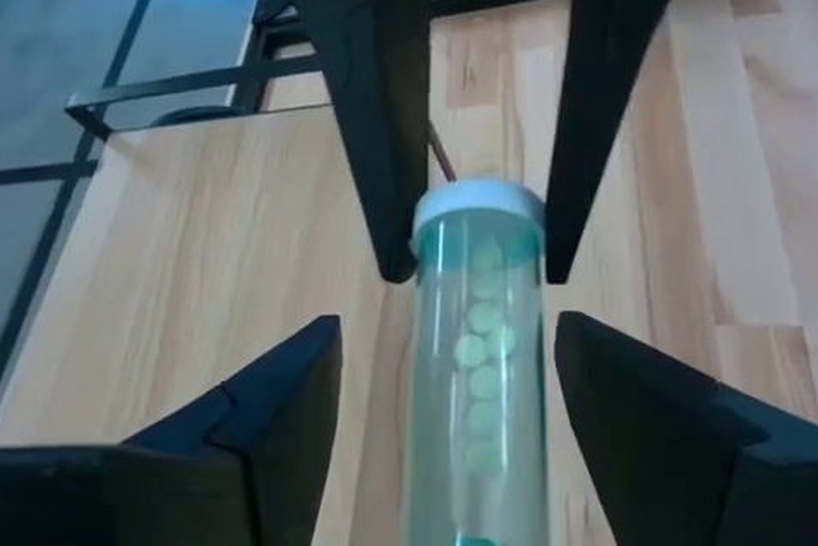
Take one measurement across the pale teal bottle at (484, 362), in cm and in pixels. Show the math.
Actual span ≈ 2.2 cm
Endpoints: (414, 362), (542, 362)
Apparent span = 542 − 414 = 128 px
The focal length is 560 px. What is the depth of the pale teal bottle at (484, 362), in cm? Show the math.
Distance from the camera = focal length × actual span / apparent span = 560 × 2.2 / 128 = 9.6 cm
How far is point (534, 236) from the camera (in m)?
0.101
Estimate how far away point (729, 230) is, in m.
0.346
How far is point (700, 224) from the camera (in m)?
0.354
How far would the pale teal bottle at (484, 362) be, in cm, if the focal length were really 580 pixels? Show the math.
Distance from the camera = focal length × actual span / apparent span = 580 × 2.2 / 128 = 10.0 cm
